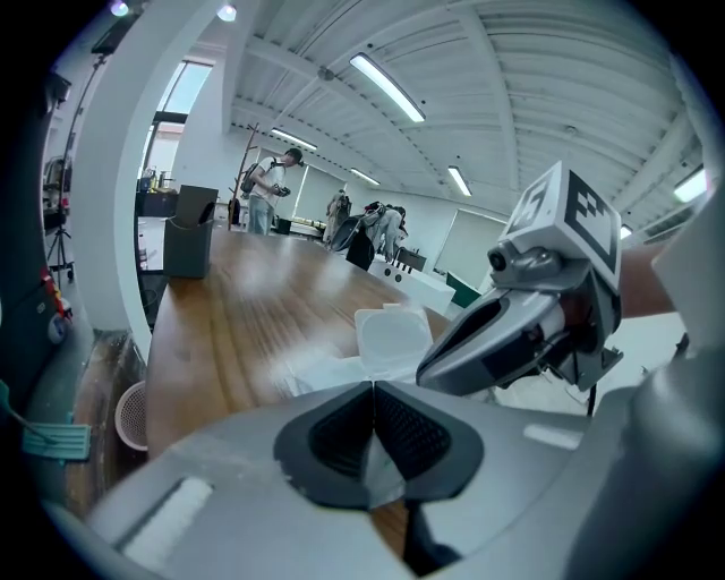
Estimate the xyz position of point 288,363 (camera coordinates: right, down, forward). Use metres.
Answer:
(-0.087, 0.075, 0.171)

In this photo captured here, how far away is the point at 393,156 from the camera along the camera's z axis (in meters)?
3.269

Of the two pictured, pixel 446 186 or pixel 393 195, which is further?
pixel 393 195

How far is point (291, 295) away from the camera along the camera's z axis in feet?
1.015

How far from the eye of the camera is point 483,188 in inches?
116.28

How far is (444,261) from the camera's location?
14.816ft

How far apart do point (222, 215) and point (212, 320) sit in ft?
19.305

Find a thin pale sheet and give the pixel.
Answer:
[380, 469]

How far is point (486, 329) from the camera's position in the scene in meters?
0.105

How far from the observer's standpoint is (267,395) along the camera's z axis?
128mm

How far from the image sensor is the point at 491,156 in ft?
6.323

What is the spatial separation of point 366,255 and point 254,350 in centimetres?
185.4

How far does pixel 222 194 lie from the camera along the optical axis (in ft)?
11.170

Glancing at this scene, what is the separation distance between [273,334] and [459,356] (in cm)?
20.6

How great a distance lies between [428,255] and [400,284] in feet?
9.944

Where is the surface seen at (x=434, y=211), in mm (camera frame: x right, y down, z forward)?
(1937, -2427, 4492)

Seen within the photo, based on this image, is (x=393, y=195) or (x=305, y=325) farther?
(x=393, y=195)

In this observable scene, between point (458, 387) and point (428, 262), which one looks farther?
point (428, 262)
